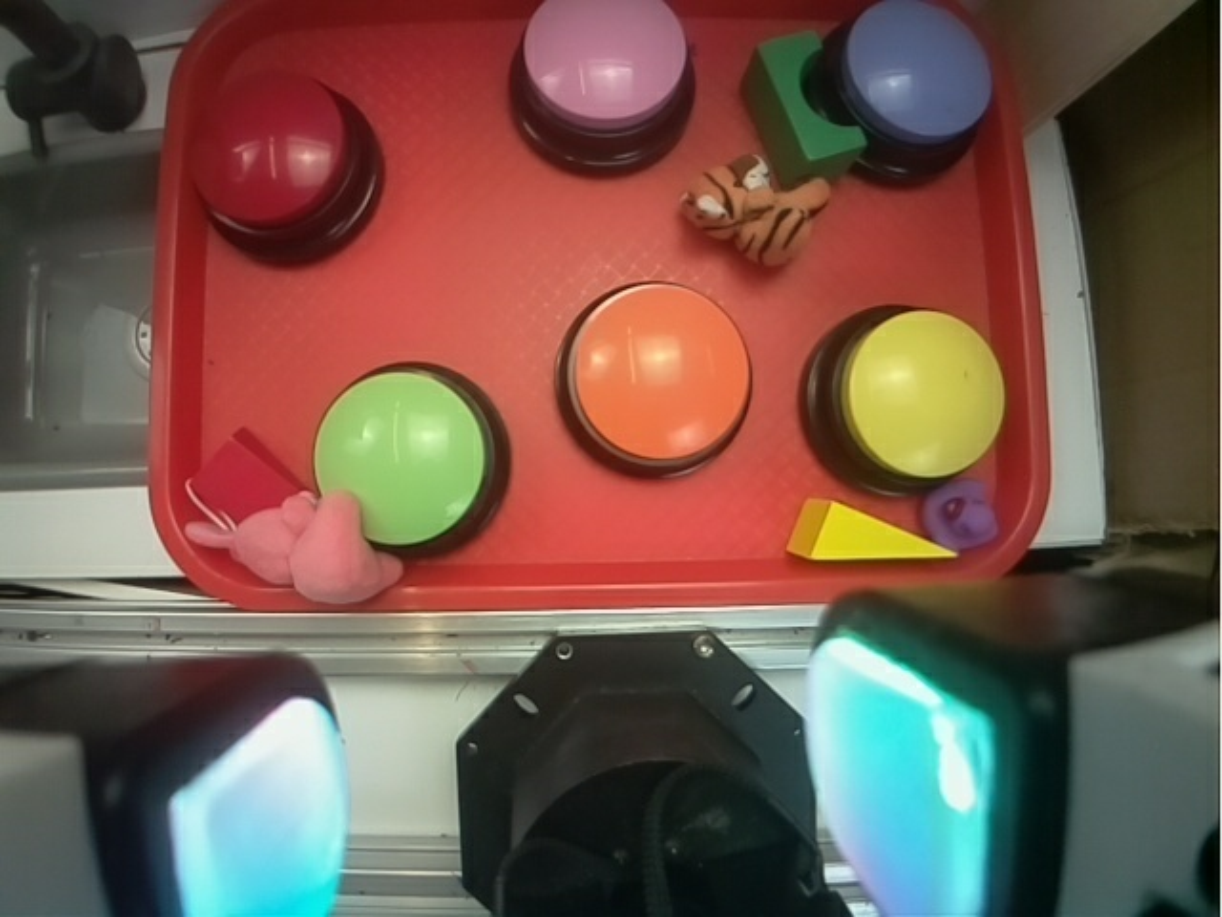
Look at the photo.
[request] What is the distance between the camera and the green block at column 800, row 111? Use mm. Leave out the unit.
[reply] 268
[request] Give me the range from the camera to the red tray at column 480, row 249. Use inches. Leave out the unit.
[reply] 11.7
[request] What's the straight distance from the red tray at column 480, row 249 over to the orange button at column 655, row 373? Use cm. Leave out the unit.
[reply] 10.5
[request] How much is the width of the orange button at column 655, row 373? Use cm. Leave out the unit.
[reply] 8.2
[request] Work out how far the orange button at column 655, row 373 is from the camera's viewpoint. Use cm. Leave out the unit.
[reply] 26.8
